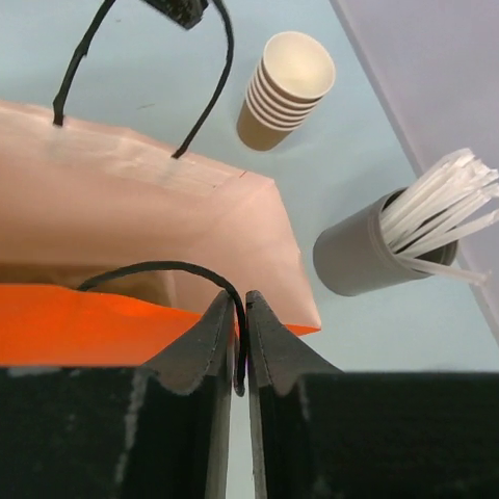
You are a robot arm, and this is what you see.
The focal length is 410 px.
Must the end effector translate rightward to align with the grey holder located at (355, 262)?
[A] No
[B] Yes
B

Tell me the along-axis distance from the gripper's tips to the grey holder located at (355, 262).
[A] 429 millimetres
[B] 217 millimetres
B

